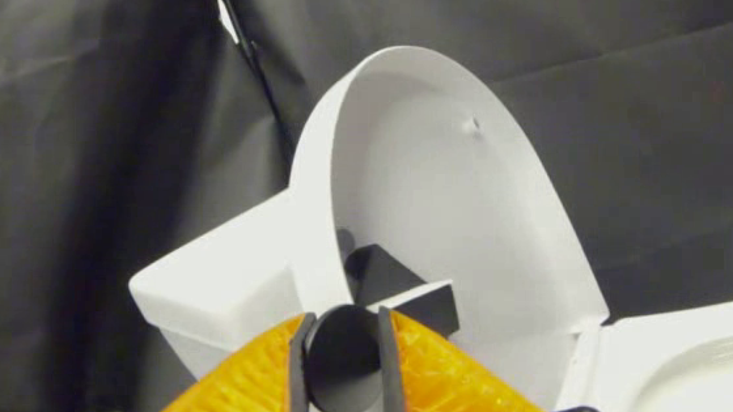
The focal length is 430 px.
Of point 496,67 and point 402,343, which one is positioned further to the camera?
point 496,67

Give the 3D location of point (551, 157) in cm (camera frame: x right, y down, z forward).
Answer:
(26.7, -7.3, 57.5)

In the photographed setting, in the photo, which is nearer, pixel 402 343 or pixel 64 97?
pixel 402 343

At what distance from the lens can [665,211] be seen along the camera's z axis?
552 mm

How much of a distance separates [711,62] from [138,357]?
85.2cm

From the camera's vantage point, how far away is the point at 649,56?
472 millimetres

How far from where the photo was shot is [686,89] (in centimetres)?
47.1

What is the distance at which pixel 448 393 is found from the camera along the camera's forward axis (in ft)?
0.32

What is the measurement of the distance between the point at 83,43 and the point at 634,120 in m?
0.71

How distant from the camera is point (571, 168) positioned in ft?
1.88

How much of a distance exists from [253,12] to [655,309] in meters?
0.89

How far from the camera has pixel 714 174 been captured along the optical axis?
505mm

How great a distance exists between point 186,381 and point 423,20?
0.60m

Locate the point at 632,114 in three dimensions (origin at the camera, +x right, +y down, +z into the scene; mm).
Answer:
(382, -136, 515)

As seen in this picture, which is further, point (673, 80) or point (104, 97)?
point (673, 80)

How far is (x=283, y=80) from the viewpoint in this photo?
60.2 centimetres

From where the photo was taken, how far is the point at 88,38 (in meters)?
0.36
